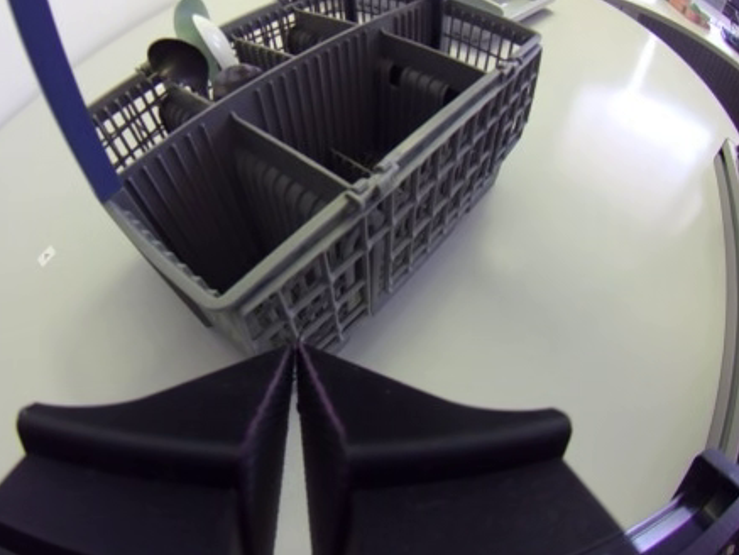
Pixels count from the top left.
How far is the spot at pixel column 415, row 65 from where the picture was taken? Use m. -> 0.190m
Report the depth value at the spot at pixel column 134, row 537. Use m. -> 0.027m
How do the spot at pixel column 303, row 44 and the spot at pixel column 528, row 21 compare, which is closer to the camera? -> the spot at pixel column 303, row 44
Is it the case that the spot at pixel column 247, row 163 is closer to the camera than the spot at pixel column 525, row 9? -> yes
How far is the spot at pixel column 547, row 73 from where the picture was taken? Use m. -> 0.357m
